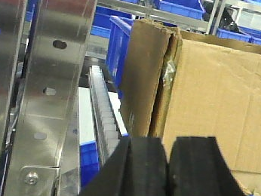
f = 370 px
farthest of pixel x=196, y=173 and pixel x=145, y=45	pixel x=145, y=45
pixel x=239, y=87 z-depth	44.4cm
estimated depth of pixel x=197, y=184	9.1cm
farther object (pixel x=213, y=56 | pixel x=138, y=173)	pixel x=213, y=56
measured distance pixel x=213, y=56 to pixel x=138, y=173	34.8cm
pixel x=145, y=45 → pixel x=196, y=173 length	34.2cm
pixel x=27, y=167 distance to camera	39.8cm
